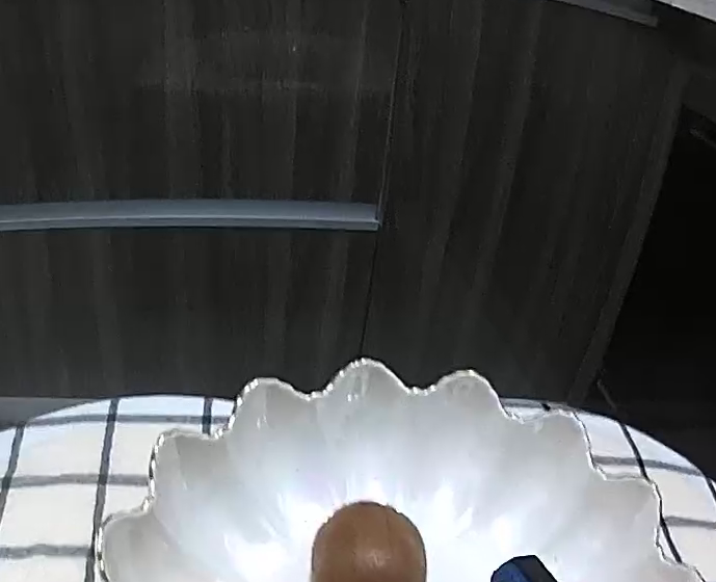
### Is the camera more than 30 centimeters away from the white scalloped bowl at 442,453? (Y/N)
Y

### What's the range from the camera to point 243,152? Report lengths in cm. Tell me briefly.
Close to 78.0 centimeters.

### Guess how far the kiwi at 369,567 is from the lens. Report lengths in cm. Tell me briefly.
Its depth is about 26.8 centimeters.

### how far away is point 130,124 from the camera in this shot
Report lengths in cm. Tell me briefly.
Depth: 73.2 centimeters.

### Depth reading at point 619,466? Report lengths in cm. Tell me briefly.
Maybe 42.0 centimeters.

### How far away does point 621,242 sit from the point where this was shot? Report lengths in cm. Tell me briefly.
About 92.9 centimeters.

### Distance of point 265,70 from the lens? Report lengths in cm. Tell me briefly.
That's 72.8 centimeters.

